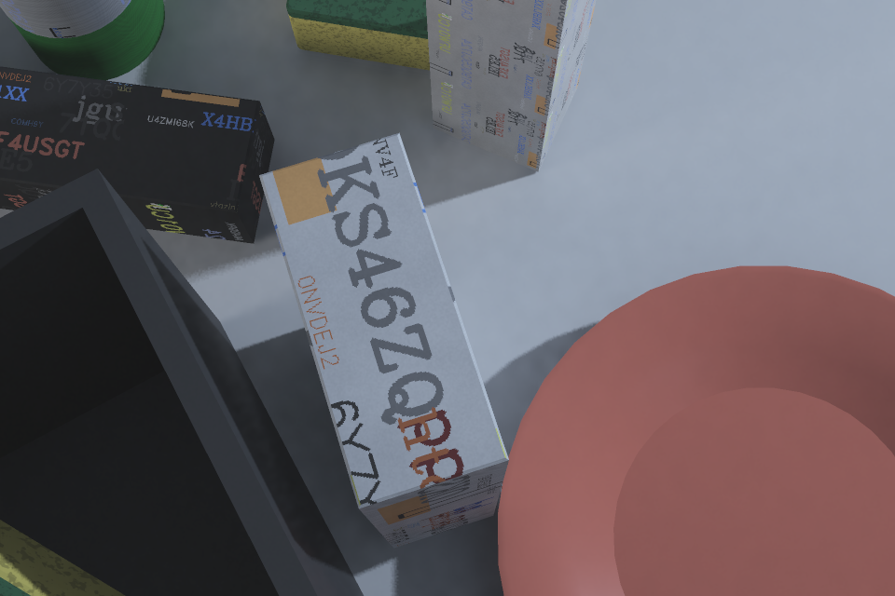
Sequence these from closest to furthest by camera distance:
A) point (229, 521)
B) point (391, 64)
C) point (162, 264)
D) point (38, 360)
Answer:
point (162, 264), point (38, 360), point (229, 521), point (391, 64)

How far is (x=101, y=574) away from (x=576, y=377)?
19.7 cm

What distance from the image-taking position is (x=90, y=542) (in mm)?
463

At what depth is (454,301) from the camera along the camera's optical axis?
320mm

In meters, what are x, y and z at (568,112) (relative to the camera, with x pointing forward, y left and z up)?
(0.511, -0.051, 0.079)

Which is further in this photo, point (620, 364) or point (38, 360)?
point (620, 364)

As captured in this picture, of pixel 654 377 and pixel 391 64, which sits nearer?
pixel 654 377

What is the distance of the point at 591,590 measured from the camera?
45.1 centimetres

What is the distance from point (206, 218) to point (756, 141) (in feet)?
0.753

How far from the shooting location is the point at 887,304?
1.525 ft

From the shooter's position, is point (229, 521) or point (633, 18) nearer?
point (229, 521)

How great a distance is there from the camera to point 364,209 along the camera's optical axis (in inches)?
12.86

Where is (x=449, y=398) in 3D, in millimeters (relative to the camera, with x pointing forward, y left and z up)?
(313, -1, -26)

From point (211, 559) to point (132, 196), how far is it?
142 millimetres

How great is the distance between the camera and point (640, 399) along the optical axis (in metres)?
0.469

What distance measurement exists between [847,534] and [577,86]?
211mm

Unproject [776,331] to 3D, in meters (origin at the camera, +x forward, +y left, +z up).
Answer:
(0.472, -0.129, -0.013)

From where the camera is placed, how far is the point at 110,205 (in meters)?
0.322

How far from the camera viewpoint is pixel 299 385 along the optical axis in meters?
0.481

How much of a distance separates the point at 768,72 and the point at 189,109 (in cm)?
24.3

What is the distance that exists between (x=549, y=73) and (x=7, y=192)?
221mm

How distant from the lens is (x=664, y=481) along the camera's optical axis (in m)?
0.466

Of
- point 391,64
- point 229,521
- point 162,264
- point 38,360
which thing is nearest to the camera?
point 162,264
